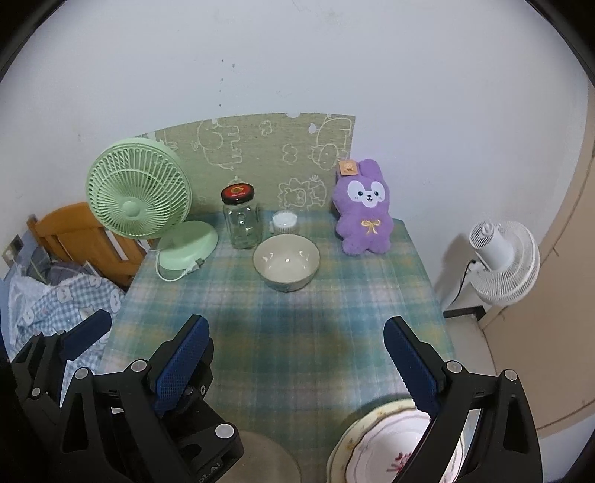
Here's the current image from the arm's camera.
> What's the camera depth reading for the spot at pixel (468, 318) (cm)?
The camera is 110.7 cm from the spot at pixel (468, 318).
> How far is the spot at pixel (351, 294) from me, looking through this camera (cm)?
Depth: 44.3 cm.
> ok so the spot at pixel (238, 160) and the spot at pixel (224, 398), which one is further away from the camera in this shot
My answer is the spot at pixel (238, 160).
